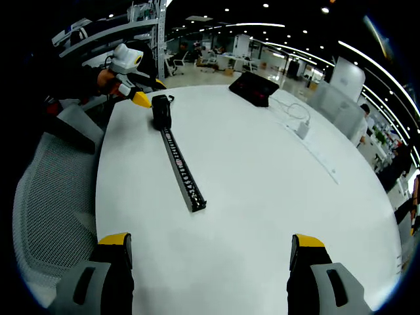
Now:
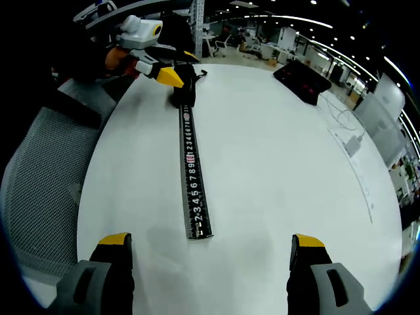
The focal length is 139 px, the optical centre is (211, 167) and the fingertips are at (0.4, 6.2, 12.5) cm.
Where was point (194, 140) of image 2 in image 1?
[178, 151]
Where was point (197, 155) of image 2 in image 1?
[183, 161]
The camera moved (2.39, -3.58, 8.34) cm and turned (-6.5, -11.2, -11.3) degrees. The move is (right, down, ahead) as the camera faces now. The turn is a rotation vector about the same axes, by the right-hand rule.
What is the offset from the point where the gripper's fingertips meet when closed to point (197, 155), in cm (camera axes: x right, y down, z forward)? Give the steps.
Match in image 1: (183, 161)
Lens distortion: small
Without the rotation = (183, 161) rotated by (6.5, 11.2, 11.3) degrees = (213, 143)
Parallax in x = 213 − 197 = 16 px
Pixels from centre = 213 − 211 = 2 px
Depth = (focal length × move right − pixels from centre × move ahead) / parallax = (139 × 2.39 − 2 × 8.34) / 16 = (332.21 − 16.68) / 16 = 315.53 / 16 = 19.7 cm
Right of the camera = (x − centre x) × depth / focal length = (197 − 211) × 19.7 / 139 = -2.0 cm
Down from the camera = (y − centre y) × depth / focal length = (155 − 167) × 19.7 / 139 = -1.7 cm
From the fingertips = (right, down, depth) − fingertips = (-2.0, -1.7, 19.7) − (0.4, 6.2, 12.5) = (-2.4, -7.9, 7.2) cm
Between the fingers? no
